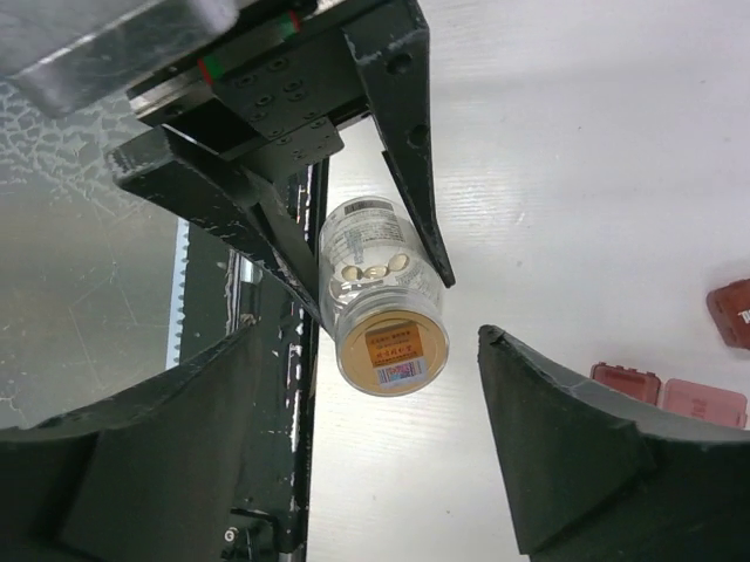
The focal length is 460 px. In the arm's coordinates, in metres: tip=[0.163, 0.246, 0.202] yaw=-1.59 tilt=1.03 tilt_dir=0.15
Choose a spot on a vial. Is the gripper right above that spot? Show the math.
Vial: at (381, 287)
Spot straight below the gripper: (369, 334)
Offset right in the picture ≈ 0.003 m
Offset up in the picture ≈ 0.016 m
Picture right, in the arm's axes = (cos(yaw), sin(yaw)) = (cos(-1.59), sin(-1.59)) = (-0.019, -1.000)
Picture up, in the arm's axes = (-sin(yaw), cos(yaw)) = (1.000, -0.019)
Move = offset right × picture right + offset up × picture up = 0.003 × (-0.019, -1.000) + 0.016 × (1.000, -0.019) = (0.016, -0.003) m
Goal = tip + move = (0.163, 0.246) + (0.016, -0.003) = (0.179, 0.243) m
Length of the move = √(0.016² + (-0.003)²) = 0.016 m
Lined up (within 0.02 m)? 0.016 < 0.02, so yes
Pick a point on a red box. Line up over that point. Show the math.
Red box: at (634, 383)
Spot straight below the gripper: (369, 334)
Offset right in the picture ≈ 0.121 m
Offset up in the picture ≈ -0.029 m
Picture right, in the arm's axes = (cos(yaw), sin(yaw)) = (cos(-1.59), sin(-1.59)) = (-0.019, -1.000)
Picture up, in the arm's axes = (-sin(yaw), cos(yaw)) = (1.000, -0.019)
Move = offset right × picture right + offset up × picture up = 0.121 × (-0.019, -1.000) + (-0.029) × (1.000, -0.019) = (-0.031, -0.120) m
Goal = tip + move = (0.163, 0.246) + (-0.031, -0.120) = (0.132, 0.126) m
Length of the move = √((-0.031)² + (-0.120)²) = 0.124 m
Lined up already (within 0.02 m)? 0.124 ≥ 0.02, so no
